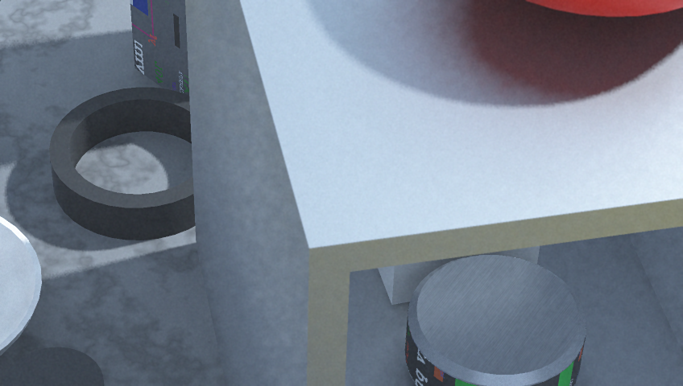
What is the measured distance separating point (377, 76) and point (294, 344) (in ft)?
0.31

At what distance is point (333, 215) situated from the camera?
549 mm

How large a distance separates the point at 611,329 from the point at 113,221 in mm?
264

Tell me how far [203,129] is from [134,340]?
13.1 cm

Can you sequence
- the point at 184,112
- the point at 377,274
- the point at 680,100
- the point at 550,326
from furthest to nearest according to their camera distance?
the point at 184,112 → the point at 377,274 → the point at 550,326 → the point at 680,100

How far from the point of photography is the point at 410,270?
2.874 feet

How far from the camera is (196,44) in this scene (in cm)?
79.6

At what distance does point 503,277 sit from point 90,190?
225 mm

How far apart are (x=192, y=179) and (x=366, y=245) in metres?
0.40

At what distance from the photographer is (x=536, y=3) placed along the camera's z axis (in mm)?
608

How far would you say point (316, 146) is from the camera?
1.875ft

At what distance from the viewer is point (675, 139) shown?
0.58m

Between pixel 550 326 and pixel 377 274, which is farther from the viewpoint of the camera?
pixel 377 274

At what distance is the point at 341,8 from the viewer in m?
0.62

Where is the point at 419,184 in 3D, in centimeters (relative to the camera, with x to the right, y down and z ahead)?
(2.5, -0.3, 56.1)

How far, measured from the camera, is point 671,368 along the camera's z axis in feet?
2.84

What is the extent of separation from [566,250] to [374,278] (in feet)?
0.34

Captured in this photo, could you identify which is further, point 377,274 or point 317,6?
point 377,274

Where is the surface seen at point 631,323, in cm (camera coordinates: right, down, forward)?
(14.5, 6.5, 88.6)

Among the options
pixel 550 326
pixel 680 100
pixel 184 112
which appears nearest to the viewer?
pixel 680 100

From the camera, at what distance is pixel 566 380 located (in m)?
0.83

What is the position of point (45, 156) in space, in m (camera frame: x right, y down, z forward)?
(-0.164, -0.020, 0.983)
